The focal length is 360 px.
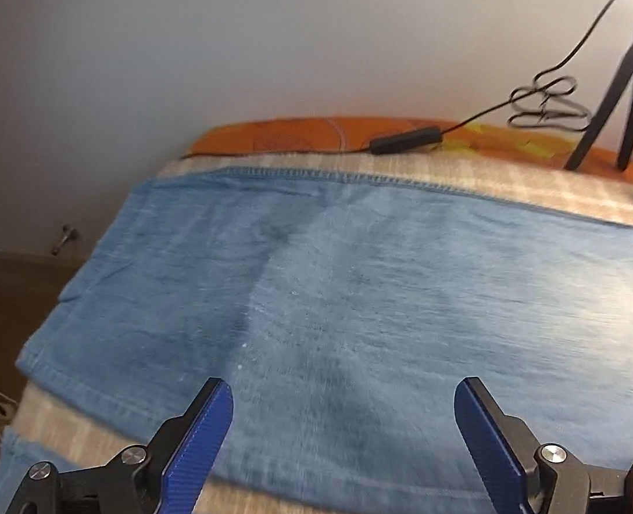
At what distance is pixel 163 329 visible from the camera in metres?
0.201

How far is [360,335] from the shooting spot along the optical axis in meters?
0.178

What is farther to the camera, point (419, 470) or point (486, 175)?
point (486, 175)

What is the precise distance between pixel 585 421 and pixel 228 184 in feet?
1.030

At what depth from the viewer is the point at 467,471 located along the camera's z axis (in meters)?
0.119

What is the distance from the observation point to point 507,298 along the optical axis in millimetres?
182

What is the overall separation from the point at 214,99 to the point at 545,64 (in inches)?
14.51

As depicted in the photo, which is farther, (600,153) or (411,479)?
(600,153)

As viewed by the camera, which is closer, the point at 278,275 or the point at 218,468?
the point at 218,468

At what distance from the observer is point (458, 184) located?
0.878ft

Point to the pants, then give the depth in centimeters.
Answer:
[381, 309], 18.8 centimeters

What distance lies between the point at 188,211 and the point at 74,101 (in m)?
0.380

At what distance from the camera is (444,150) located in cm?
30.6

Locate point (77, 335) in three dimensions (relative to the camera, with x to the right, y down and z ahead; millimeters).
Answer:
(-174, 51, 209)

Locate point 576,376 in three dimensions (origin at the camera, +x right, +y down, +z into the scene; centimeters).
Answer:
(13.6, 6.0, 14.1)

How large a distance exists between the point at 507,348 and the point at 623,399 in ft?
0.273

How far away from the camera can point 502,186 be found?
262 millimetres

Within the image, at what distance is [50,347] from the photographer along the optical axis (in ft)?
0.671
